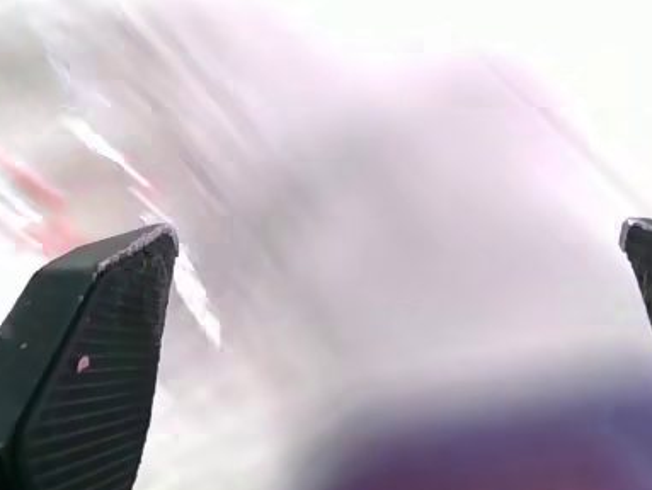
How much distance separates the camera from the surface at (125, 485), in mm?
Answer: approximately 83 millimeters
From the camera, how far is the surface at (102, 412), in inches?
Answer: approximately 3.0 inches
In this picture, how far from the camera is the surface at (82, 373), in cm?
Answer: approximately 7.0 centimeters
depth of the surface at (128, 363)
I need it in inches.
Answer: approximately 3.3 inches
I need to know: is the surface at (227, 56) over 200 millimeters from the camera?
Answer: yes
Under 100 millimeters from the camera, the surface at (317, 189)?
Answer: no
